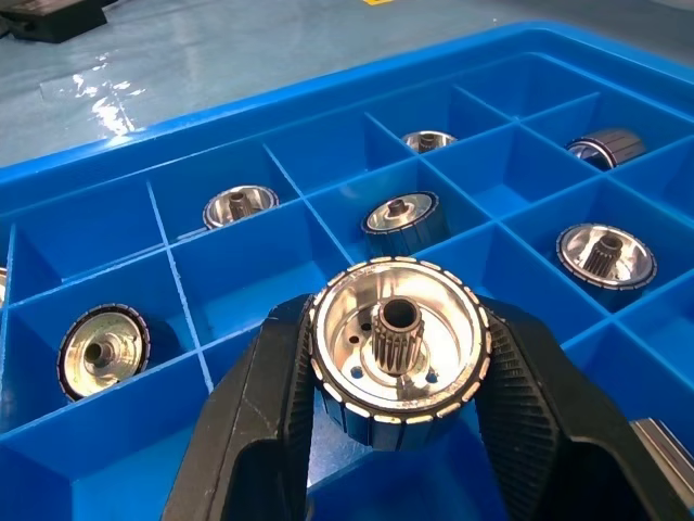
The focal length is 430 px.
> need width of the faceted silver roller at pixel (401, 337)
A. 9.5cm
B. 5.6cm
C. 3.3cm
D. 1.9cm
C. 3.3cm
